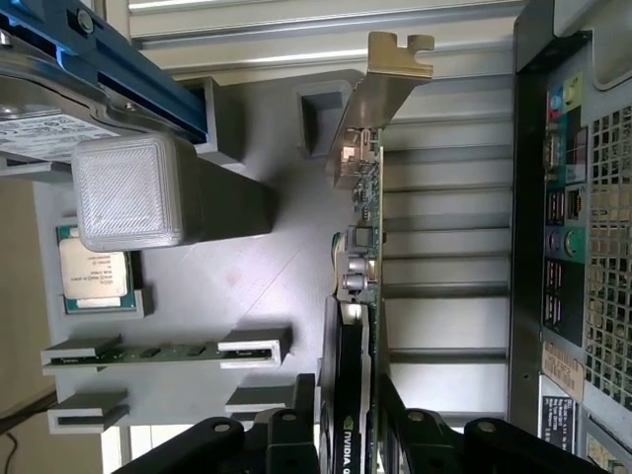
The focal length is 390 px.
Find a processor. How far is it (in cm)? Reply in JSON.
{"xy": [94, 269], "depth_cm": 23.3}
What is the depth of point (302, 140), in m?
0.191
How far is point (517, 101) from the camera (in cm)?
20.6
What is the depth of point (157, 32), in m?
0.244
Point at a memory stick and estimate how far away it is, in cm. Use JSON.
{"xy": [158, 352], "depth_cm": 23.5}
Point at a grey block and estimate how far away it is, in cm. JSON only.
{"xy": [127, 188], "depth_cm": 9.4}
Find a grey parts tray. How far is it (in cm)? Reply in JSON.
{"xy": [247, 267], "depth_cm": 23.8}
